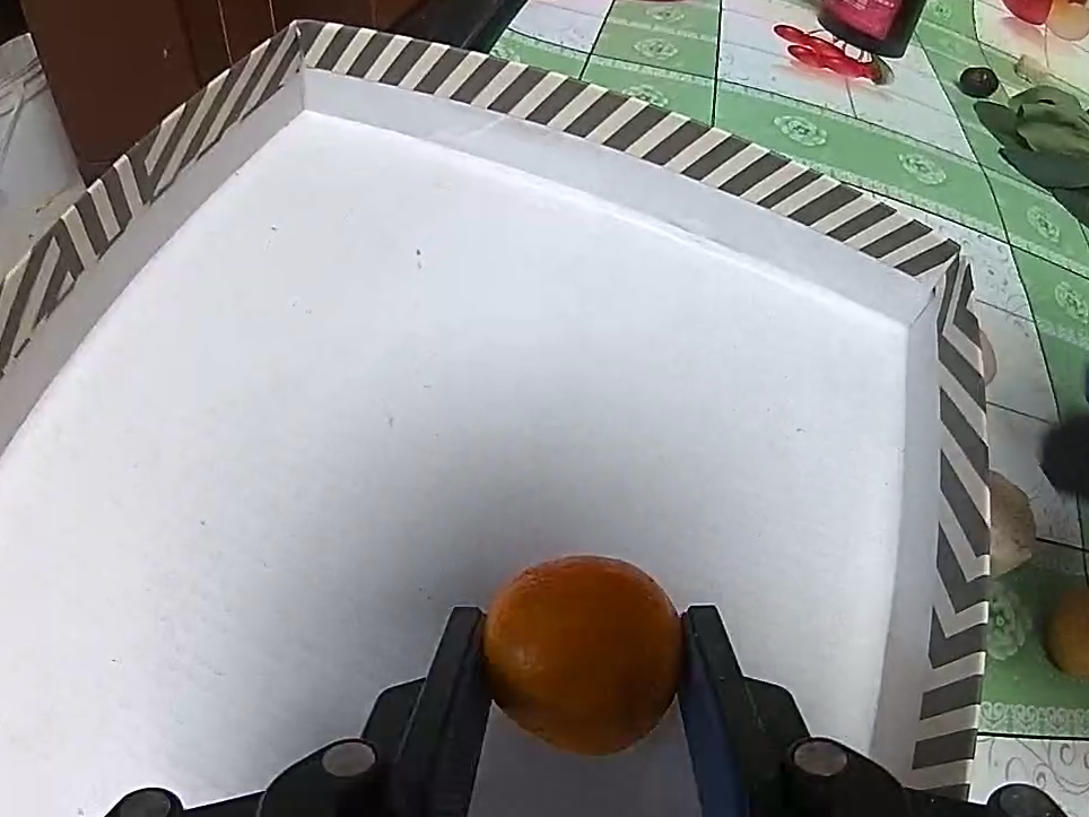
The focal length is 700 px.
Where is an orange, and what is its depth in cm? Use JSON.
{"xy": [583, 652], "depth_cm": 10.2}
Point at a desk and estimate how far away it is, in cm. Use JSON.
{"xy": [1046, 237], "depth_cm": 25.9}
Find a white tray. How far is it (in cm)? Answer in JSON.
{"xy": [346, 339], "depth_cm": 16.7}
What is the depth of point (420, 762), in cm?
7.9
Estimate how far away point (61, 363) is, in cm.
14.2
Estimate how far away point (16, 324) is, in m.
0.120
